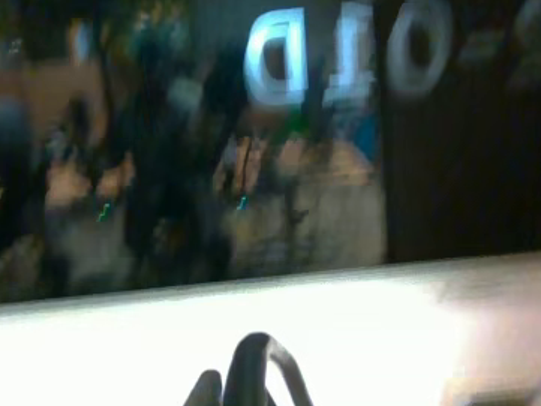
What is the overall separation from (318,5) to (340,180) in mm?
236

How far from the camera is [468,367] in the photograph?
0.610 m

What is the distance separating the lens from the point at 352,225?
0.730 meters

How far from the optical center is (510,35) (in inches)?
22.28

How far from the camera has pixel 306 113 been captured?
0.680 metres

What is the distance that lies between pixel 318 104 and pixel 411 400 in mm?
402

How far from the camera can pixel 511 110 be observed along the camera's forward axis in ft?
1.945

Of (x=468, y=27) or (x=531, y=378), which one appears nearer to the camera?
(x=468, y=27)

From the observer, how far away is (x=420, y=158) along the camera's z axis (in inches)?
23.93

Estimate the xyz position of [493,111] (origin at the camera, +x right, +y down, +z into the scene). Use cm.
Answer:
(26.0, -10.7, 59.2)

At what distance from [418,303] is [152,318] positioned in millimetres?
316

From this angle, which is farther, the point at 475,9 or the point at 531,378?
the point at 531,378

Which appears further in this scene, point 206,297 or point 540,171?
point 540,171

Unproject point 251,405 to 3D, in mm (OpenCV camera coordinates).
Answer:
(-3, 31, 74)

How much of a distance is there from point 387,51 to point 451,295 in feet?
0.971

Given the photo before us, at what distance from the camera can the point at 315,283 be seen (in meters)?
0.606

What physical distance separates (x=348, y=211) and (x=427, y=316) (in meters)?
0.198

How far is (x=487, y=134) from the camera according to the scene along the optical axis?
600mm

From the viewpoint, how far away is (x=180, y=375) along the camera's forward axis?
0.583 m

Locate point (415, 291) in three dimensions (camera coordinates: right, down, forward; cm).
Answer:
(17.4, 10.7, 59.8)

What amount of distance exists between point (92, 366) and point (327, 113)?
445 mm
